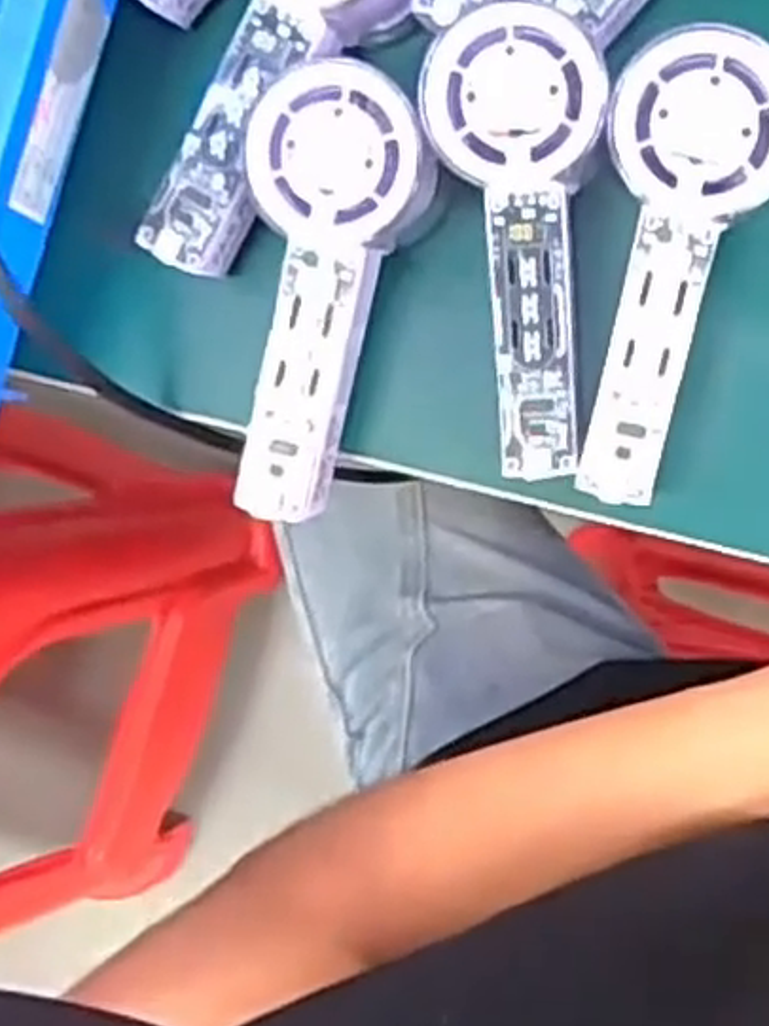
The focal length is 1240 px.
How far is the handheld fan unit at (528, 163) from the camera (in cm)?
40.5
